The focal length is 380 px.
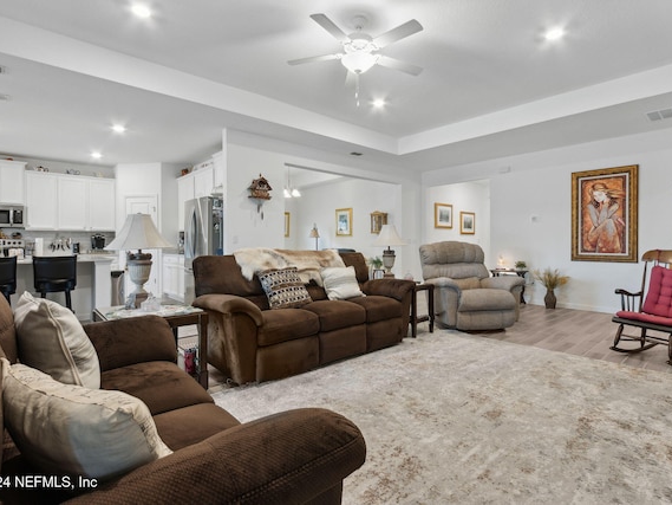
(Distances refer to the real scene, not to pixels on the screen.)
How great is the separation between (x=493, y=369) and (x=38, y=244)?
224 inches

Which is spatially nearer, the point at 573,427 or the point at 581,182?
the point at 573,427

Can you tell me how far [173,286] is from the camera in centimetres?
704

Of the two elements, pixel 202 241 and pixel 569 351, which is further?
pixel 202 241

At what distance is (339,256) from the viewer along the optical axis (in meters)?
4.25

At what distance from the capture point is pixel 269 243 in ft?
17.5

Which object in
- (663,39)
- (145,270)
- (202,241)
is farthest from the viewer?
(202,241)

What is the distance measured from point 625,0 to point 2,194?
8.52m

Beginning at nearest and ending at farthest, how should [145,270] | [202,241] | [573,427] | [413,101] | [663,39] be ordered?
[573,427], [145,270], [663,39], [413,101], [202,241]

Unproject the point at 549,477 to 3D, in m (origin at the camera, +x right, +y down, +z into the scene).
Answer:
(0.99, 1.04, 1.72)

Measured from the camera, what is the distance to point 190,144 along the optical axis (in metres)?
5.88

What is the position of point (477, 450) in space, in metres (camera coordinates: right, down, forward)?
(0.74, 1.02, 1.95)

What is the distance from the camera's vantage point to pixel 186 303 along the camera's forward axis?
611 cm

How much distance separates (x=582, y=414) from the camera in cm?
232

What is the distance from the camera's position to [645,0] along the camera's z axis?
2706mm

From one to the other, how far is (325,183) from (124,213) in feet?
14.9

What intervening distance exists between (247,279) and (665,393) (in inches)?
129

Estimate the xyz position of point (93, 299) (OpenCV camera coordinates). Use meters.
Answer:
(-3.10, 0.60, 4.92)

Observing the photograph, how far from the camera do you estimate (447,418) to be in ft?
7.54

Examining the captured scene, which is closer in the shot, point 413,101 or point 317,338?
point 317,338

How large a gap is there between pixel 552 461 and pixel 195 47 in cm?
404

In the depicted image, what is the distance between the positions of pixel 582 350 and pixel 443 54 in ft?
10.4

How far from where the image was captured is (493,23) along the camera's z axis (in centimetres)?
301
